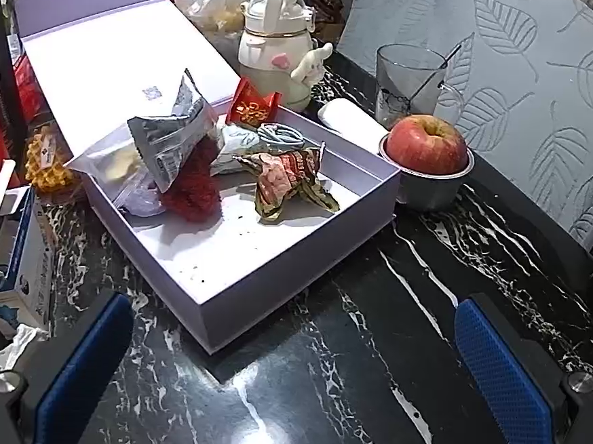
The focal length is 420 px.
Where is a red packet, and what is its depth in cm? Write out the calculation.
Pixel: (254, 107)
Edges: (234, 99), (273, 114)
Apparent size = √((273 - 234)² + (114 - 99)²) = 42 px
Physical size ≈ 4.5 cm
Depth = focal length × physical size / apparent size = 420 × 4.5 / 42 = 45.0 cm
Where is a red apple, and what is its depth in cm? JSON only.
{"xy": [427, 144], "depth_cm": 36.4}
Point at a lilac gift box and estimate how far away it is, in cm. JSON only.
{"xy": [292, 259], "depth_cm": 29.7}
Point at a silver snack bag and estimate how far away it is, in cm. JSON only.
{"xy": [170, 131], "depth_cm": 33.5}
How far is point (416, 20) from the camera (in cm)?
88.8
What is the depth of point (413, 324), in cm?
29.9
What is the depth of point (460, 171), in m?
0.37
